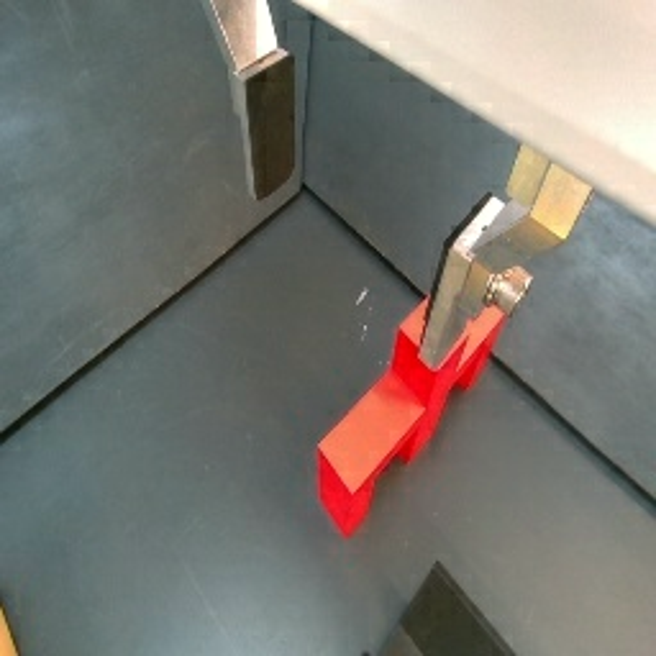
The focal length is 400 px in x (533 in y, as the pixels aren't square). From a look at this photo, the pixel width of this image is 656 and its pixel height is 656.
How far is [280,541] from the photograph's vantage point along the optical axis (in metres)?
0.278

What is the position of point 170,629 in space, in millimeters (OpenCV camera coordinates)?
(-95, 142, 253)

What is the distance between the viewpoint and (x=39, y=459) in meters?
0.303

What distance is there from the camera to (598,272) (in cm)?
30.1

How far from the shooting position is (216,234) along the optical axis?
1.277 ft

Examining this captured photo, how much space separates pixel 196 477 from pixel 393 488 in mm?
146

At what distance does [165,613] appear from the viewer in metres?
0.257

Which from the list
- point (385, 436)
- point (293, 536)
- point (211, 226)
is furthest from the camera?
point (211, 226)

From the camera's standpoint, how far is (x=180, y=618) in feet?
0.838

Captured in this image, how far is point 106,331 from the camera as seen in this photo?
1.116ft

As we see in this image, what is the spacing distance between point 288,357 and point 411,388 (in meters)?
0.127

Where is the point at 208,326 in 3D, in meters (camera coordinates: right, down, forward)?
(-0.100, -0.003, 0.361)

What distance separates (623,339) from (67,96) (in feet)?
1.461

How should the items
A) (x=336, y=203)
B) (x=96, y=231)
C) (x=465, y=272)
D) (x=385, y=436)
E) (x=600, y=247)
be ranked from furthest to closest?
(x=336, y=203), (x=96, y=231), (x=600, y=247), (x=385, y=436), (x=465, y=272)

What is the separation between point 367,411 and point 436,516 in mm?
90

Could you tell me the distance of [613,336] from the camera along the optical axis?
0.969 feet

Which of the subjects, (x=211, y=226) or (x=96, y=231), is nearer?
(x=96, y=231)

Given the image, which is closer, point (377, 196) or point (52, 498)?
point (52, 498)

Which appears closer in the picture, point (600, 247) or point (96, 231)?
point (600, 247)

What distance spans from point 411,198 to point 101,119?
27.3 cm

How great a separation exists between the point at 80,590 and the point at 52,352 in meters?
0.141

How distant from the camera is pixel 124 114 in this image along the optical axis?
1.097ft

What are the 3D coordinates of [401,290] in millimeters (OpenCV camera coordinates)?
(77, -28, 381)
